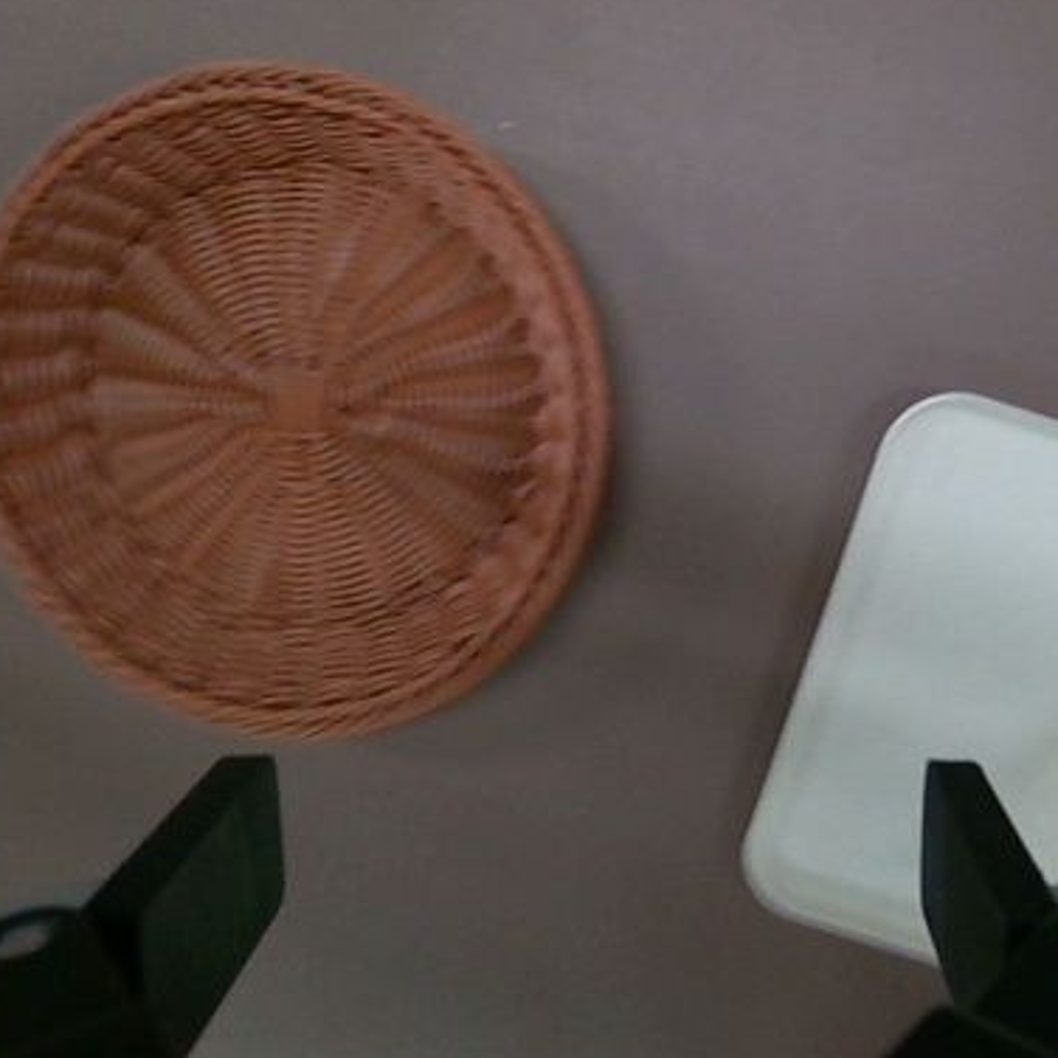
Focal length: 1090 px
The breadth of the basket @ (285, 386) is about 28.8 centimeters.
